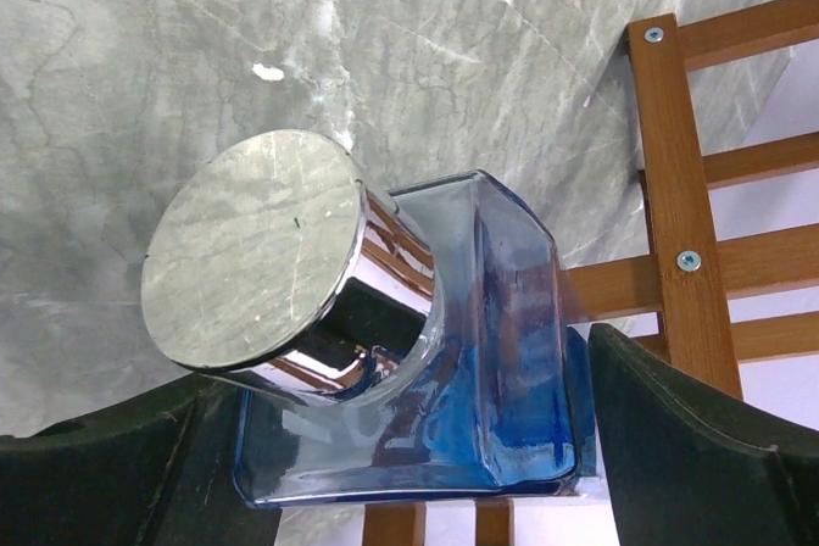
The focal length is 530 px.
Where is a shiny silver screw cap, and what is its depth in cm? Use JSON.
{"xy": [288, 267], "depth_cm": 6.6}
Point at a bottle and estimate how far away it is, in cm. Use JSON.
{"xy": [362, 300], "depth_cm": 6.7}
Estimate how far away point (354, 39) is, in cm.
14.2
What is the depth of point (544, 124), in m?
0.23
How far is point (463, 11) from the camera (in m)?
0.16
